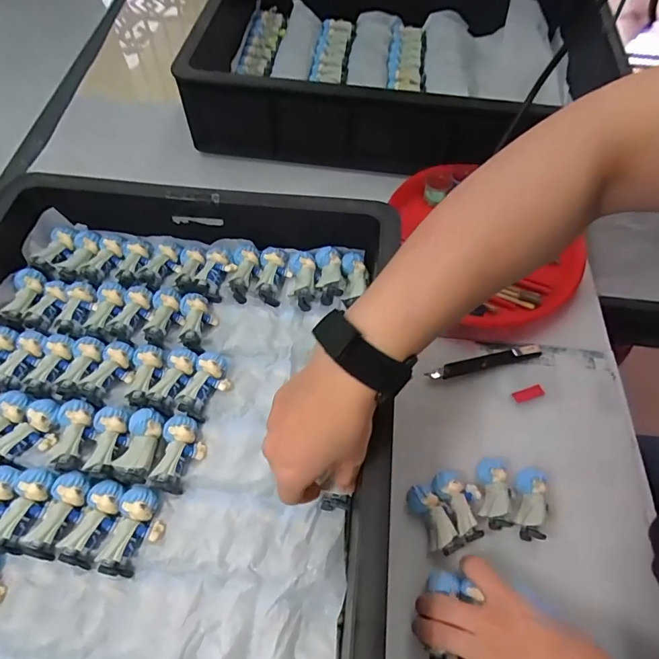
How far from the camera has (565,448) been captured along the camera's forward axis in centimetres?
45.4

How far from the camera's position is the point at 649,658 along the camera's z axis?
0.359 metres

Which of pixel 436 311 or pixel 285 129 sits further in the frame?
pixel 285 129

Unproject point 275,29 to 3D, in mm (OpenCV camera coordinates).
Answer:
(-95, -524, 790)

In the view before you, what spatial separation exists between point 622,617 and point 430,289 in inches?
13.37

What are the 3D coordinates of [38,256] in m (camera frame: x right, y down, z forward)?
(-0.297, -0.074, 0.461)

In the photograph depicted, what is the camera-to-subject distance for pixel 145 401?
394mm

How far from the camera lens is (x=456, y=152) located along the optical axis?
0.606m

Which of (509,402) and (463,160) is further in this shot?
(463,160)

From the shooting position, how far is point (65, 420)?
381mm

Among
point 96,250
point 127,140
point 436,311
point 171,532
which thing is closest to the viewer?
point 436,311

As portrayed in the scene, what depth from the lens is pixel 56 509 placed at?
343mm

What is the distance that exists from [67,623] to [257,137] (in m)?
0.574

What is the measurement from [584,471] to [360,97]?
48.7 cm

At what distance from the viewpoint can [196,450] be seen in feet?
1.250

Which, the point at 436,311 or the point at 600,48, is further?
the point at 600,48

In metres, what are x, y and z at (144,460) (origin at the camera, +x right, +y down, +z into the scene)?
(-0.149, 0.105, 0.363)

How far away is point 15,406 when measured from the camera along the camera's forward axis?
388mm

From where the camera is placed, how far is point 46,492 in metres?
0.357

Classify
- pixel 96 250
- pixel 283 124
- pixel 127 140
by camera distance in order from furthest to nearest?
pixel 127 140, pixel 283 124, pixel 96 250

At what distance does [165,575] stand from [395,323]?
264mm

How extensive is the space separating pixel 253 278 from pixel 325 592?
29.7cm

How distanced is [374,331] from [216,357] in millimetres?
202
